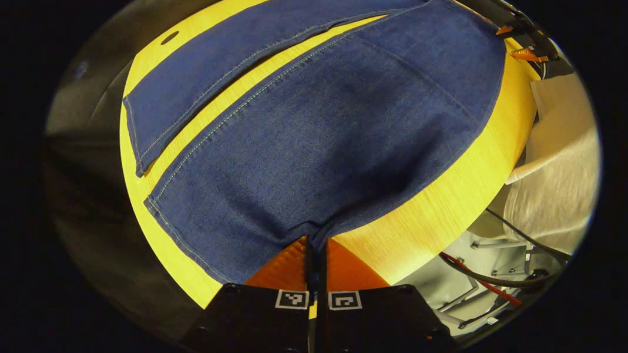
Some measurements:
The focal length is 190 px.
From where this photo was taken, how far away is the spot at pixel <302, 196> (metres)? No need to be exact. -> Approximately 0.14 meters.
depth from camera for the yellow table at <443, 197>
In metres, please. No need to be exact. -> Its depth is about 0.13 meters.
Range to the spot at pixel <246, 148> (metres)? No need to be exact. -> The depth is 0.14 meters.
